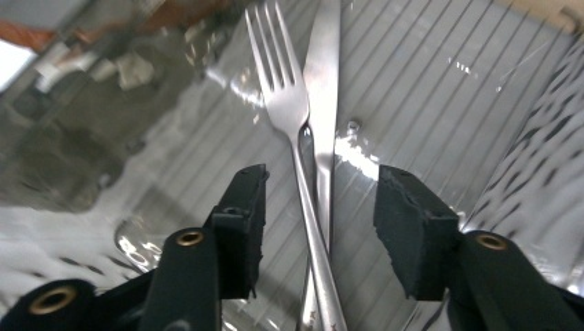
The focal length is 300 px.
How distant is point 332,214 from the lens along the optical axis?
0.502 ft

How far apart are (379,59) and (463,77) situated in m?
0.05

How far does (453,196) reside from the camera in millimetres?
154

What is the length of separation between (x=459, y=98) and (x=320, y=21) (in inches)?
3.59

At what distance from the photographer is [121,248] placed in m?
0.16

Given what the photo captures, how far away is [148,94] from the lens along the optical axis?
15.1cm

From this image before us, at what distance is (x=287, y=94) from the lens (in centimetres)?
16.8

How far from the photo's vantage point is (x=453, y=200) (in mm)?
153

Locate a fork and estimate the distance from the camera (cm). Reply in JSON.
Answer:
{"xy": [289, 124], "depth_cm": 16.5}

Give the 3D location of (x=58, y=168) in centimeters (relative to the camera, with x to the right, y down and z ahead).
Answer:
(-10.4, 0.2, 13.3)

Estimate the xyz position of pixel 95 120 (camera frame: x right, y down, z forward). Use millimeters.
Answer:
(-88, -20, 133)

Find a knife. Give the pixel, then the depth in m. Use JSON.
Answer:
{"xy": [324, 104], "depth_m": 0.166}

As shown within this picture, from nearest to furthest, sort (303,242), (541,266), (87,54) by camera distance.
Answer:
(541,266), (87,54), (303,242)

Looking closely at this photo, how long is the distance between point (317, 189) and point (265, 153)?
0.04 metres

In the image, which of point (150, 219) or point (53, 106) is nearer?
point (53, 106)

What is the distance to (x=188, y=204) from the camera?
0.534 feet

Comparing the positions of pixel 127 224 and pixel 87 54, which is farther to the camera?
pixel 127 224

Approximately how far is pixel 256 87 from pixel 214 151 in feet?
0.14

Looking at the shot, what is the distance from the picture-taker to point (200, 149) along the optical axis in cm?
16.8
